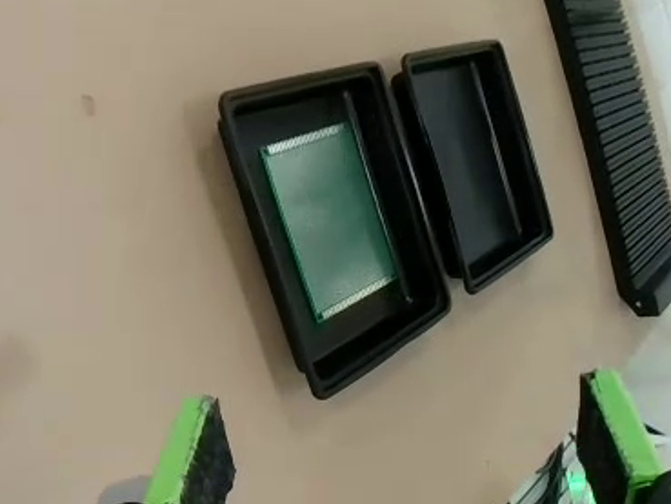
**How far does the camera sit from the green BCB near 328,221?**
~44 cm

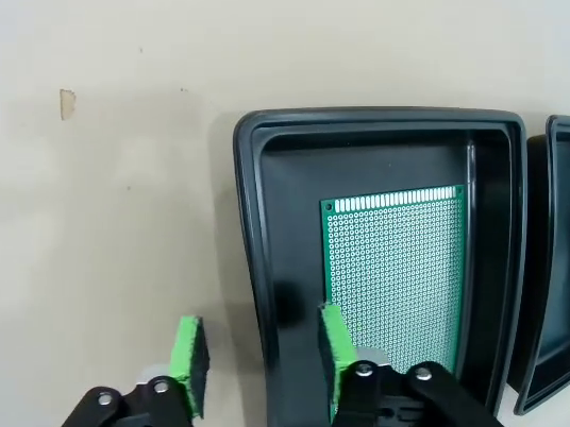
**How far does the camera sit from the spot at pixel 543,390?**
~21 cm

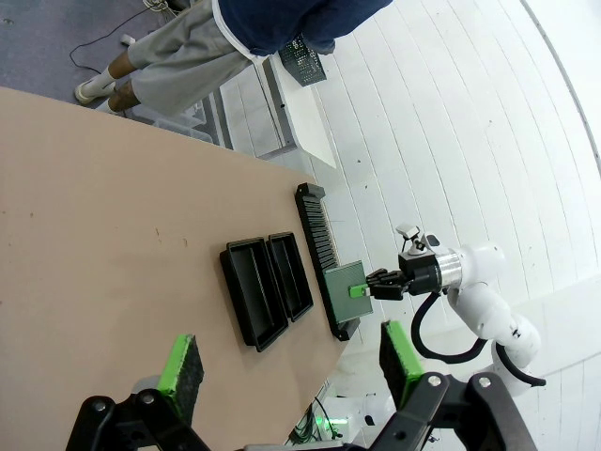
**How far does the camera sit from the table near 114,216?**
~37 cm

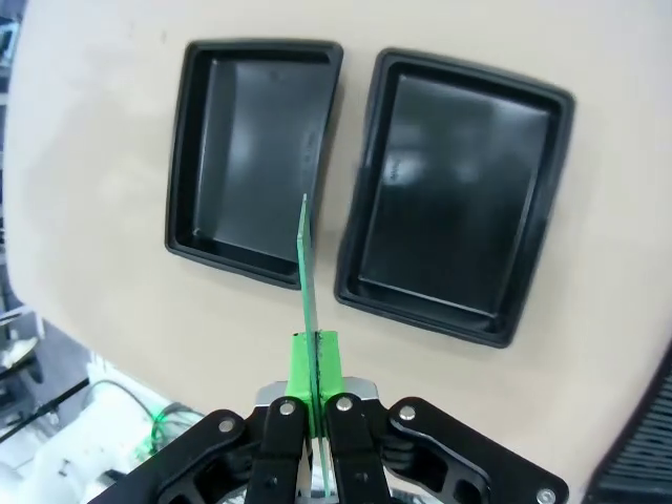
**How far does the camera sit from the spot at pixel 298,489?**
~8 cm

